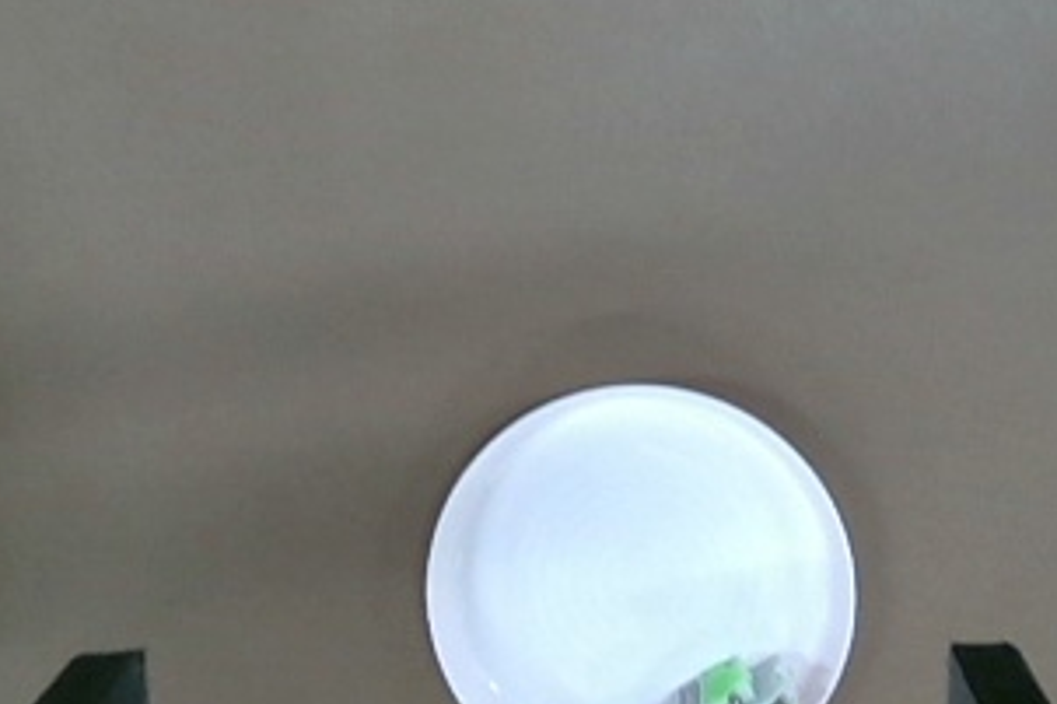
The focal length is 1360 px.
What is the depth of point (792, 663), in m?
0.589
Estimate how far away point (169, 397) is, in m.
0.600
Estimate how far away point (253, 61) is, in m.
0.588
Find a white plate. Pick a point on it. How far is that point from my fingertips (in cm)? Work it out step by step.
Where the fingertips would meet: pixel (549, 674), depth: about 16.4 cm
White plate: pixel (635, 541), depth: about 59.2 cm
Ahead = object depth - fingertip depth = 59.2 - 16.4 = 42.8 cm
Right of the fingertips: about 0.9 cm
Down from the fingertips: about 9.8 cm
Straight-line distance = sqrt(ahead^2 + right^2 + down^2) = sqrt(42.8^2 + 0.9^2 + 9.8^2) = 43.9 cm
